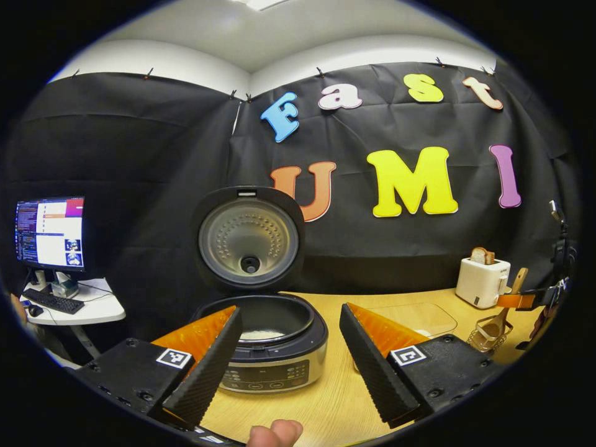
Distance of point 223,166 from the lens? -> 994 mm
Distance of point 274,160 from the lens? -> 914 mm
Distance of point 301,313 from the lens? -> 317 mm
Distance of point 146,305 from the lens? -> 626 mm
Distance of point 437,270 from the lens? -> 574 mm
Distance of point 204,246 from the lens? -> 324 mm
